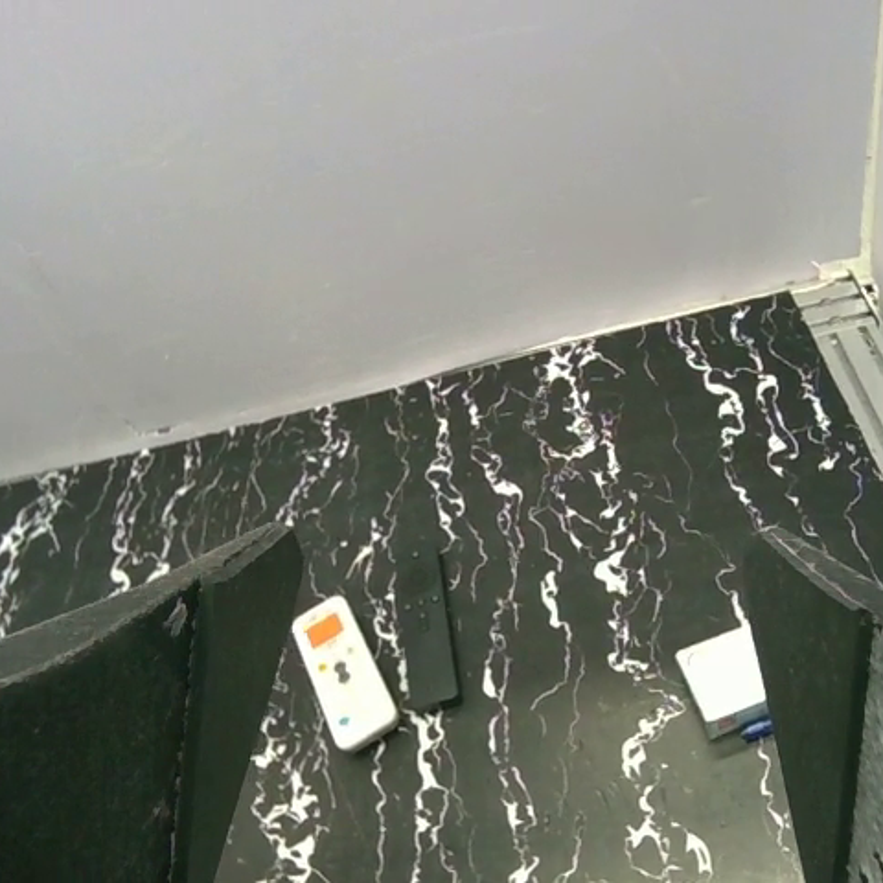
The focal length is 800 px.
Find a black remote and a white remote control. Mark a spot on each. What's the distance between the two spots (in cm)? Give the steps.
Black remote: at (429, 690), depth ≈ 61.4 cm
White remote control: at (359, 709), depth ≈ 59.8 cm
Gap across the image ≈ 5.1 cm
Depth gap = 61.4 - 59.8 = 1.6 cm
Straight-line distance = √(gap across the image² + depth gap²) = √(5.1² + 1.6²) = 5.3 cm
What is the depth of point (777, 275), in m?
0.834
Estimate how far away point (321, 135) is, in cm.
68.0
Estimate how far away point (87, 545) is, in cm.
80.5
